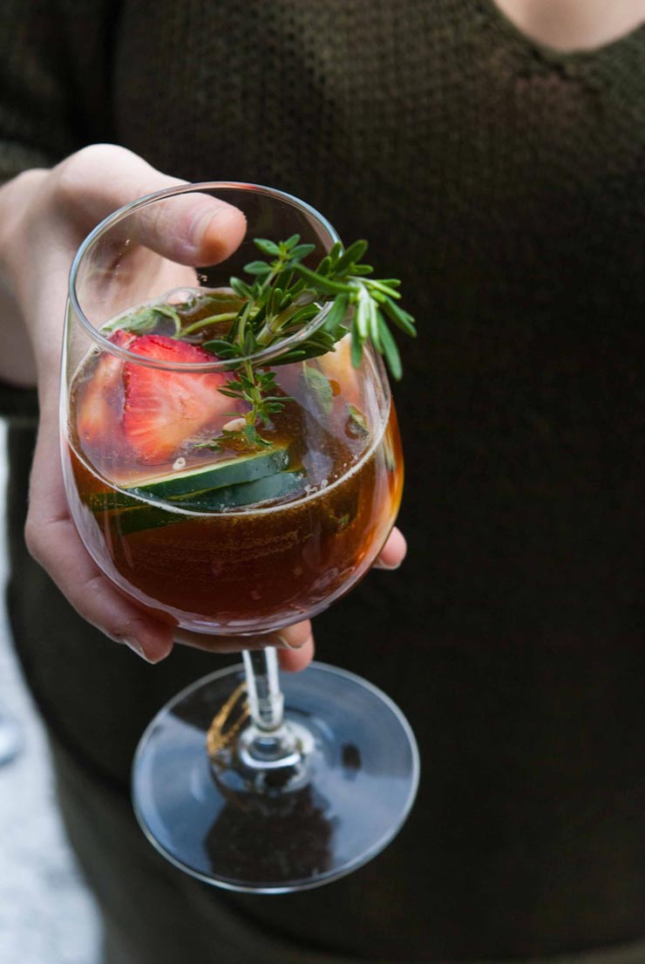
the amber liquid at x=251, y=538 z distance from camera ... 39.4 centimetres
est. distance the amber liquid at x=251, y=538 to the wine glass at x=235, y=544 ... 0.4 centimetres
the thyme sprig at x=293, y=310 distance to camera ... 39.3 centimetres
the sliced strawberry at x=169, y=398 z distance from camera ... 38.9 centimetres
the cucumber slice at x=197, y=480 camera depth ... 38.8 centimetres
